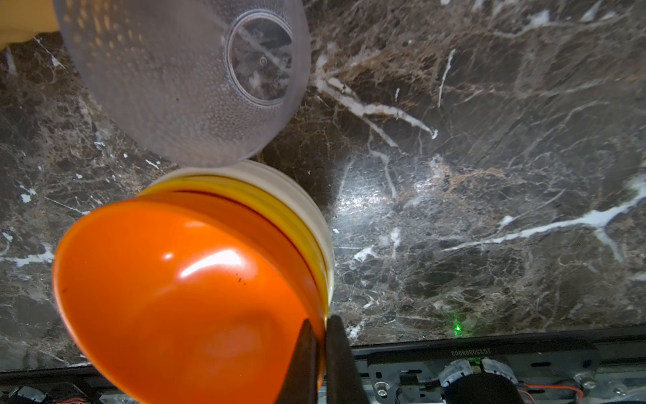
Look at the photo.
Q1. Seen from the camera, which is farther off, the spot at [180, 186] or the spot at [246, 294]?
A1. the spot at [246, 294]

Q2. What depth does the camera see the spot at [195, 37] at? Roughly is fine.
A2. The depth is 5 inches.

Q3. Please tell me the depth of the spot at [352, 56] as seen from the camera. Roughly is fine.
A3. Looks like 5 inches.

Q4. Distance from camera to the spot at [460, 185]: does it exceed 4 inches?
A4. yes

